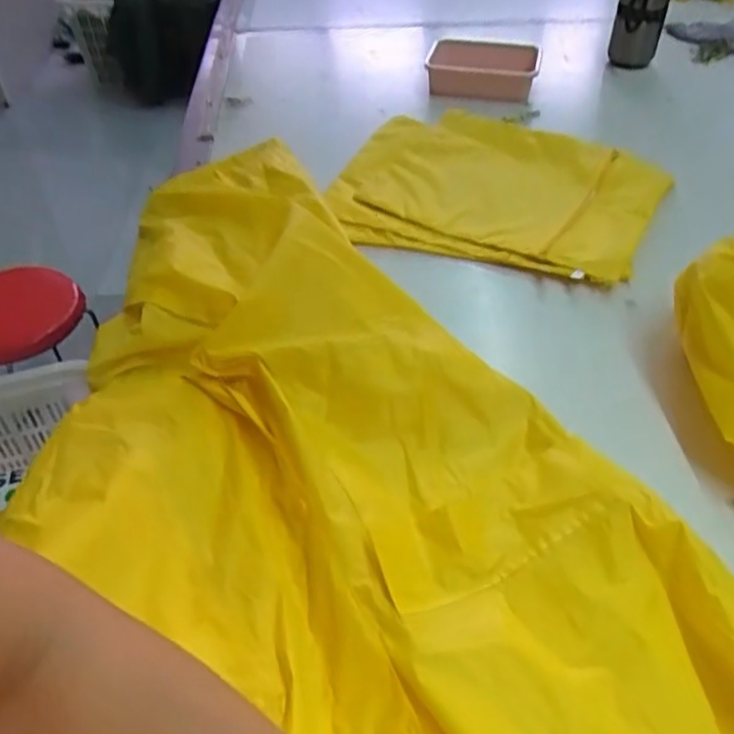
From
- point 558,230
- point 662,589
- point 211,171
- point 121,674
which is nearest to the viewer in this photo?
point 121,674

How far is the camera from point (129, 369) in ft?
2.024

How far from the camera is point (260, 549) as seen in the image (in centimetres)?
47.5

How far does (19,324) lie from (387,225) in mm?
875

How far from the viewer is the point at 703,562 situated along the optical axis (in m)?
0.426

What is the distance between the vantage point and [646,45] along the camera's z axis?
1.089 metres

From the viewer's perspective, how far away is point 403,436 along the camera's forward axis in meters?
0.546

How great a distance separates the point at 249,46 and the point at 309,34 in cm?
11.6

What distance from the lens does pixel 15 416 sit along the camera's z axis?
1.239 metres

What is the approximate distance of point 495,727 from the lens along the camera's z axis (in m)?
0.383

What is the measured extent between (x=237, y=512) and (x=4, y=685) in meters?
0.265

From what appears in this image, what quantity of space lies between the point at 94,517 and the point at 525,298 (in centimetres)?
46.8

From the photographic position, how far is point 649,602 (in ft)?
1.436

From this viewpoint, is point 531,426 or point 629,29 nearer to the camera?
point 531,426

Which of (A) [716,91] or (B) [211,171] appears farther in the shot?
(A) [716,91]

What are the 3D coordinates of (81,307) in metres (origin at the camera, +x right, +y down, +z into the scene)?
(-0.550, -0.114, 1.278)

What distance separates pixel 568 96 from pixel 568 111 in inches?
1.02

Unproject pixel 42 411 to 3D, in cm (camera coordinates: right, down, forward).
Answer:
(-60.4, 8.3, 123.8)

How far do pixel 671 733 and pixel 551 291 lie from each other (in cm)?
43.3

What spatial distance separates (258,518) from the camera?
498 millimetres

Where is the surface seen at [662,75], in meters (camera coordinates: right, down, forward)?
(0.503, -0.496, 1.130)

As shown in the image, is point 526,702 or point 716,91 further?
point 716,91

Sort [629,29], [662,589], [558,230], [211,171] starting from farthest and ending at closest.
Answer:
[629,29] > [211,171] > [558,230] > [662,589]
